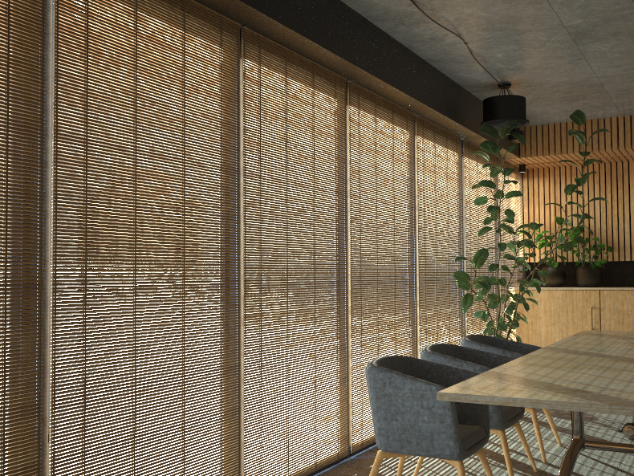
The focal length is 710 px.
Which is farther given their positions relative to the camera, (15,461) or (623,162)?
(623,162)

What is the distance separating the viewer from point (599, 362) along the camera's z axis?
4244mm

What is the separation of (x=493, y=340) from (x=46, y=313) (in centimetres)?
413

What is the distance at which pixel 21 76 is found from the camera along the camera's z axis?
10.4ft

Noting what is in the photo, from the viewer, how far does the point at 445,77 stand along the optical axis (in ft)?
23.7

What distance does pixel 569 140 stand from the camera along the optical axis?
9391mm

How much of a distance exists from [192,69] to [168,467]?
2233 mm

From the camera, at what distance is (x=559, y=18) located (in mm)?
5627

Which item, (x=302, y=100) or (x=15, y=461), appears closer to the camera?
(x=15, y=461)

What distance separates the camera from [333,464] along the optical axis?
5.48 meters

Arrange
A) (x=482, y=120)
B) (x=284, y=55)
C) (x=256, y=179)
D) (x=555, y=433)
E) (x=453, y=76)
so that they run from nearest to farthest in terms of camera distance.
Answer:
(x=256, y=179) < (x=284, y=55) < (x=555, y=433) < (x=453, y=76) < (x=482, y=120)

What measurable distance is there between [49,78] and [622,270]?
9.02 m

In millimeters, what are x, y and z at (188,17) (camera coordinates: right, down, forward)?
(-735, -1271, 4143)

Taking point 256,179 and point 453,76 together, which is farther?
point 453,76

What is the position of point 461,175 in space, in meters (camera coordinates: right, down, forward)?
(1.69, -0.73, 8.28)

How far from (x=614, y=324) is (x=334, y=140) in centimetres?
583

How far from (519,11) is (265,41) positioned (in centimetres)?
207

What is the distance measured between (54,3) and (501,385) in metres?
2.76

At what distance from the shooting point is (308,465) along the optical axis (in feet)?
16.8

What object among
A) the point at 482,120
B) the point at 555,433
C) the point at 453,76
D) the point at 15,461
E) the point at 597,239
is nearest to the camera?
the point at 15,461

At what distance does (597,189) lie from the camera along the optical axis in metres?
10.3

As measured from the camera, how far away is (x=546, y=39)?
20.1 feet

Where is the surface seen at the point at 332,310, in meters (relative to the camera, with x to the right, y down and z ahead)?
(0.13, 0.59, 5.76)
